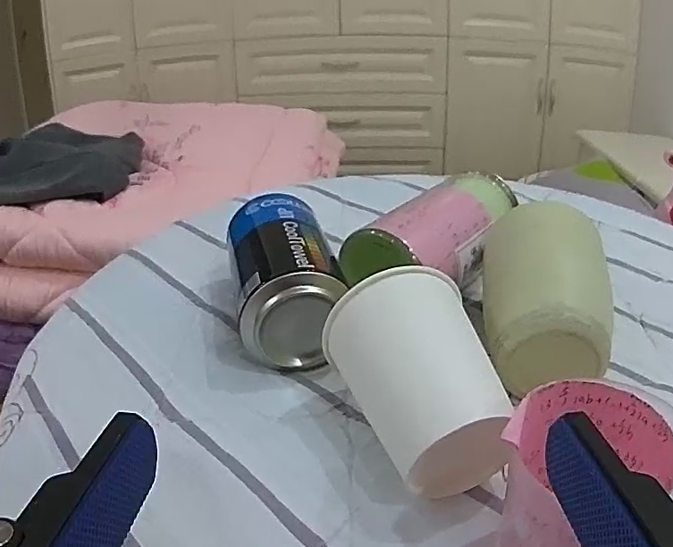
Input: Of the spot at (379,394) and the spot at (203,383), which is a longer way from the camera?
Output: The spot at (203,383)
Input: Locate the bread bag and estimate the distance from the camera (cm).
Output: This photo doesn't show any bread bag.
Input: Depth to the pale green jar near (548,289), please. (in cm)
Output: 25.5 cm
Input: Estimate the camera's range to the spot at (186,164). (in cm)
Output: 111.9 cm
Input: Distance of the blue can near (284,280) from the lens, in cm?
Output: 27.4 cm
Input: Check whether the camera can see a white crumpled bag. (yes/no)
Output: No
